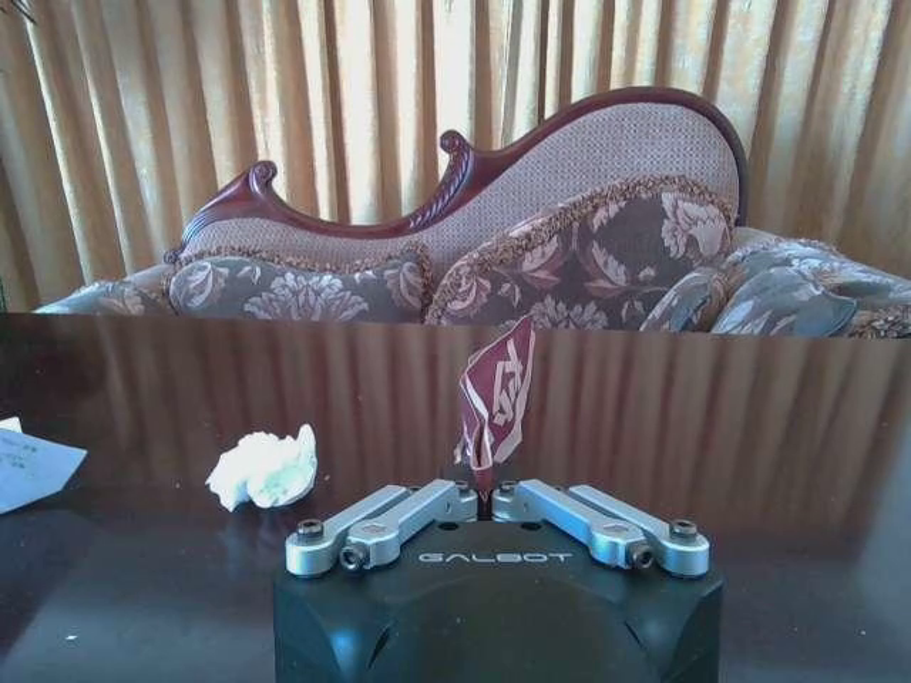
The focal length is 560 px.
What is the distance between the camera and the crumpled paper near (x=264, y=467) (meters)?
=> 0.243 meters
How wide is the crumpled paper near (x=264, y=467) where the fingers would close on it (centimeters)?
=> 4.7 centimeters
